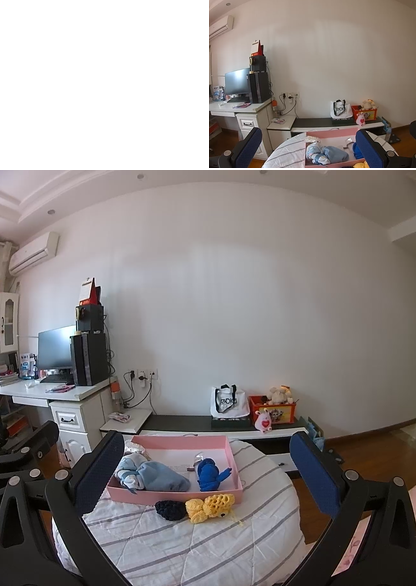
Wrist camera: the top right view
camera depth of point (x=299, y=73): 1.5m
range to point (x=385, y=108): 1.5m
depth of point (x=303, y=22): 1.4m
